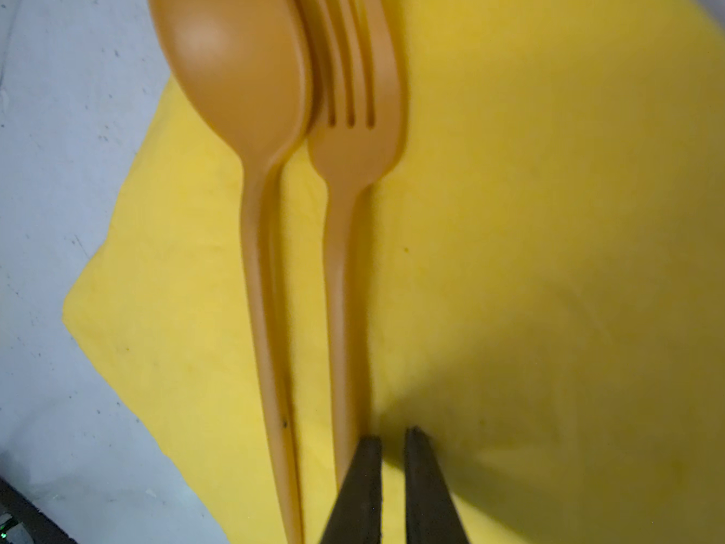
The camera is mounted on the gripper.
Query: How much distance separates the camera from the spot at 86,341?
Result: 6.3 inches
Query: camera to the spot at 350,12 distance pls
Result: 2.5 inches
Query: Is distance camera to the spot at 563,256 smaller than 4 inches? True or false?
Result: true
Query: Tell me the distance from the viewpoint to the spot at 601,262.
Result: 2.4 inches
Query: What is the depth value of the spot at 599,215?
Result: 2.3 inches
